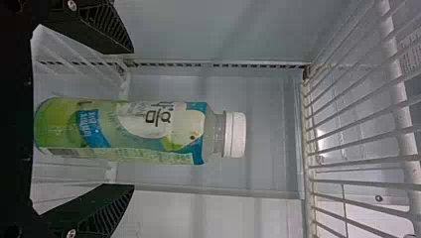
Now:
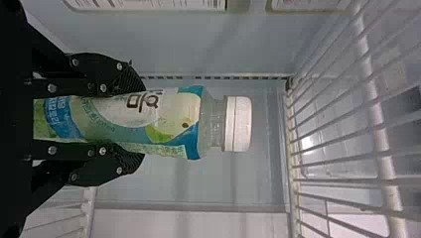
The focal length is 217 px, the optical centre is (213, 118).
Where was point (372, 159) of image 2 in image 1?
[393, 137]
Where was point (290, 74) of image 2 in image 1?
[308, 63]
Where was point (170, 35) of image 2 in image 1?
[192, 21]
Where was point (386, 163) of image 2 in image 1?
[408, 139]
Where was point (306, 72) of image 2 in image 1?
[323, 61]
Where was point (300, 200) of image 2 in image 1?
[315, 187]
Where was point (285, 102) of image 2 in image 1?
[302, 91]
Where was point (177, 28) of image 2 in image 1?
[199, 14]
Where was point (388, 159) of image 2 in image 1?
[410, 135]
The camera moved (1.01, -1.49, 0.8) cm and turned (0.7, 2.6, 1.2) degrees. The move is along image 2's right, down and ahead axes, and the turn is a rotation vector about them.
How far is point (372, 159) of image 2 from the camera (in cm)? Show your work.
In image 1: (393, 137)
Lens distortion: small
With the camera's turn undone = (393, 137) rotated by (-0.7, -2.6, -1.2) degrees = (378, 135)
Parallax in y = 135 - 159 = -24 px
Pixels from centre = 135 - 118 = 17 px
Depth = (focal length · move down - pixels from centre · move ahead) / parallax = (217 · (-1.49) - 17 · 0.8) / (-24) = (-323.33 - 13.6) / (-24) = -336.93 / (-24) = 14.0 cm
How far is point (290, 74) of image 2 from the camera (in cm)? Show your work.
In image 1: (308, 63)
Lens distortion: small
With the camera's turn undone = (308, 63) rotated by (-0.7, -2.6, -1.2) degrees = (295, 65)
Parallax in y = 65 - 74 = -9 px, too small to triangulate
Depth ≈ 30.5 cm
